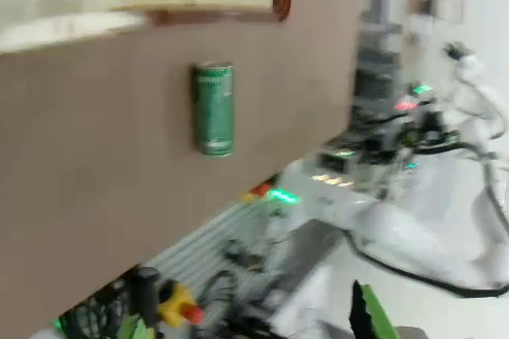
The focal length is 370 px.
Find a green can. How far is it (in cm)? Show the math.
Position in the image: (213, 77)
Edge pixels: (196, 109), (233, 109)
Apparent size = 233 − 196 = 37 px
Physical size ≈ 5.2 cm
Distance = focal length × physical size ÷ apparent size = 370 × 5.2 ÷ 37 = 52.0 cm
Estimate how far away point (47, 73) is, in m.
0.324
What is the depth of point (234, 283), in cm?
107.4
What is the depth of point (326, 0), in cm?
72.4
